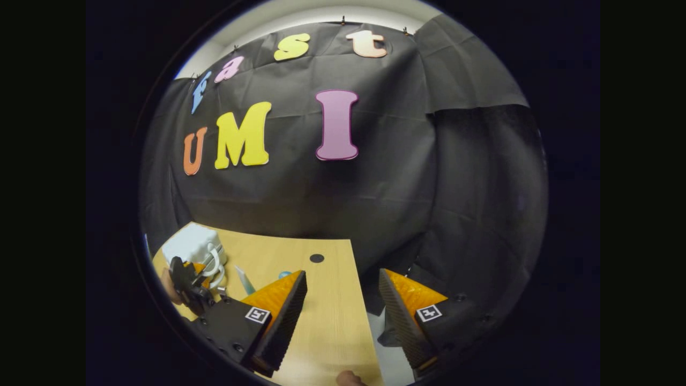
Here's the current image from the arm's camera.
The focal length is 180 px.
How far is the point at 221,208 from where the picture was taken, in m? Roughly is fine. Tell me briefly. The distance between the lens and the point at 221,208 is 0.74 m.
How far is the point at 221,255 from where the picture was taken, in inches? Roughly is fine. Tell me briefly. The distance from the camera to the point at 221,255 is 21 in.
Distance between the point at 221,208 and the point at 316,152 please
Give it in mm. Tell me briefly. The distance separating the point at 221,208 and the point at 316,152 is roughly 572 mm.
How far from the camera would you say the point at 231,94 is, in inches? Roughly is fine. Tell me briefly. The point at 231,94 sits 22 in from the camera.
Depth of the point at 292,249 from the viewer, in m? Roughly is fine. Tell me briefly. The point at 292,249 sits 0.71 m from the camera.
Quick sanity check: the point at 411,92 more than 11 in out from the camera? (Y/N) Y.
